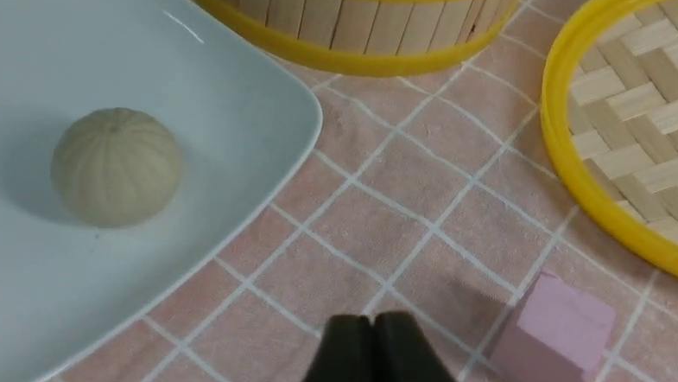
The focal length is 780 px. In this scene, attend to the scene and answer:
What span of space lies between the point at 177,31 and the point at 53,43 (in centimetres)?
6.3

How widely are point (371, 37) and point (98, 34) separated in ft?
0.470

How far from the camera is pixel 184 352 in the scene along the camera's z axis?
0.314 m

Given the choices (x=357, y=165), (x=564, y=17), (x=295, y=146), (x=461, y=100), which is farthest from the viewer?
(x=564, y=17)

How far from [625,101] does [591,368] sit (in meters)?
0.194

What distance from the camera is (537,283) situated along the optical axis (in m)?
0.325

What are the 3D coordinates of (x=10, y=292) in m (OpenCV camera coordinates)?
(-0.130, 0.040, 0.313)

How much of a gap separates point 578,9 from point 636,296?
0.596 feet

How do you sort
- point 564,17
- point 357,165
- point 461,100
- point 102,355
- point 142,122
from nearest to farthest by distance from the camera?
point 102,355 → point 142,122 → point 357,165 → point 461,100 → point 564,17

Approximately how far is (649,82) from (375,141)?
0.561ft

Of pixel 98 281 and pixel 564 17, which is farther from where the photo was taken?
pixel 564 17

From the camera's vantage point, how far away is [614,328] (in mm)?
358

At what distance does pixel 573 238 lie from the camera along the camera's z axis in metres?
0.388

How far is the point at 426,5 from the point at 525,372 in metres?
0.189

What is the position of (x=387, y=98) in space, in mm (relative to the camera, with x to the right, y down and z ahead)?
(26, -50, 422)

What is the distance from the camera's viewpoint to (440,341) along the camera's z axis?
33.8 cm

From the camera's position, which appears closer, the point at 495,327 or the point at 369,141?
the point at 495,327

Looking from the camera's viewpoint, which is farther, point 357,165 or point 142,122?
point 357,165

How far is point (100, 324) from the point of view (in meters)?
0.307

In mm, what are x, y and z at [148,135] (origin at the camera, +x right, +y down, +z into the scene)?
(-79, -23, 326)

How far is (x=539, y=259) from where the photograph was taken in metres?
0.374

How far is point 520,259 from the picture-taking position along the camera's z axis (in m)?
0.373

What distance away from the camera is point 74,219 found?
339 millimetres
